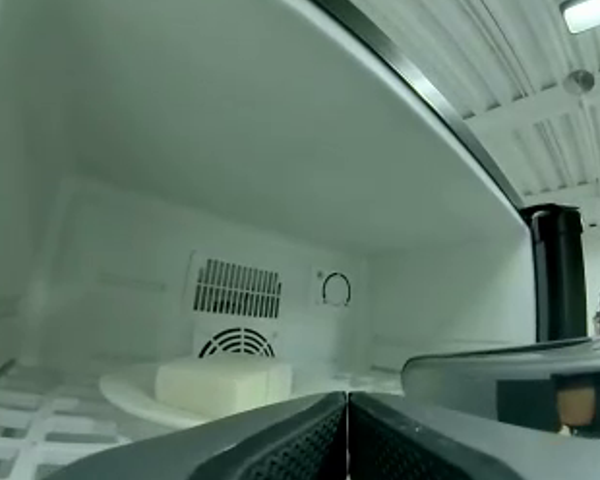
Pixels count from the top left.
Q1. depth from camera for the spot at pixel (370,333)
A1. 365 mm

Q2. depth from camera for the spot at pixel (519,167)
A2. 3698 mm

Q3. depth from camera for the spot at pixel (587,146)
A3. 2772 mm

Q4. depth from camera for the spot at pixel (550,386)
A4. 78 mm

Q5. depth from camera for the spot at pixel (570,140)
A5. 2814 mm

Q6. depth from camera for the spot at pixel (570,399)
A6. 72 mm

